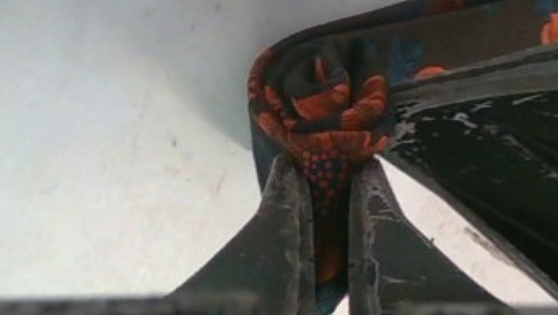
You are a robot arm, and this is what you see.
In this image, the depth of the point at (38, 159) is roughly 6.6 inches.
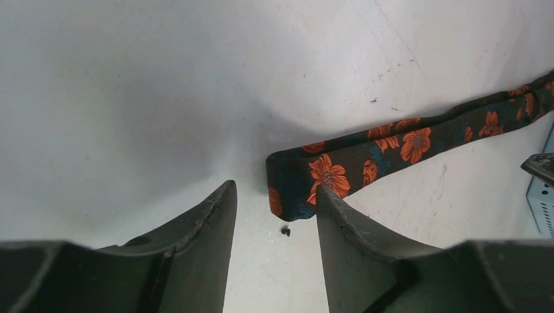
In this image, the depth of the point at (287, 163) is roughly 6.3 inches.
